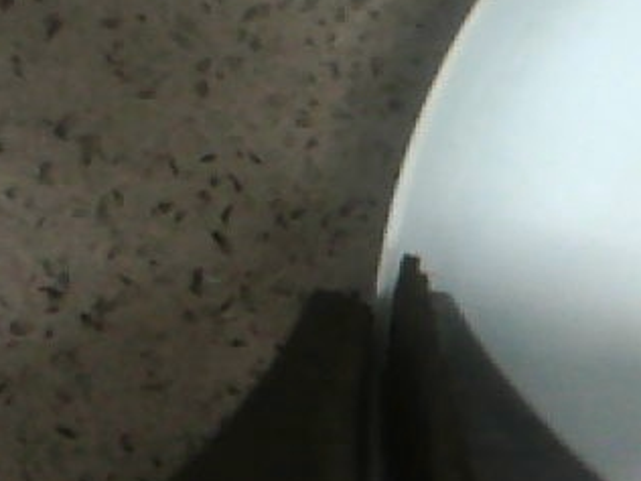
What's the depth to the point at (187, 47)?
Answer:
14 centimetres.
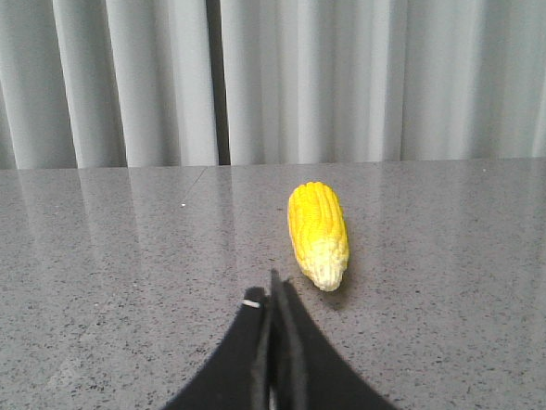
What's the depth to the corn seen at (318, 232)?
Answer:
36 centimetres.
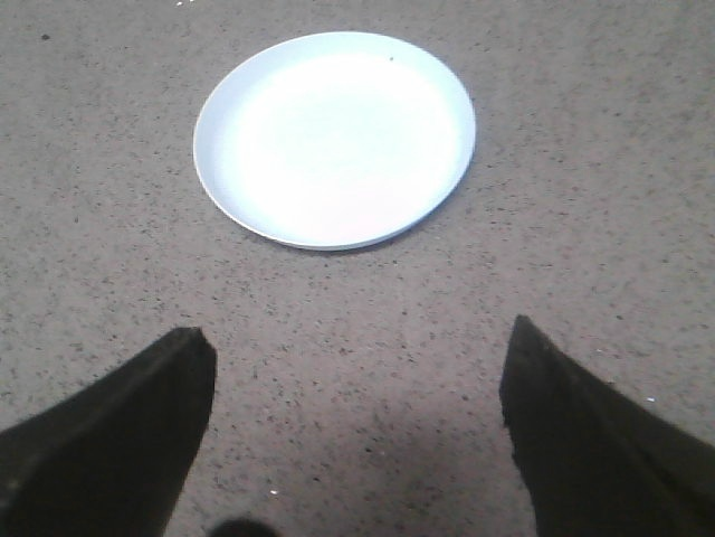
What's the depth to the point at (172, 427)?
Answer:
9 centimetres.
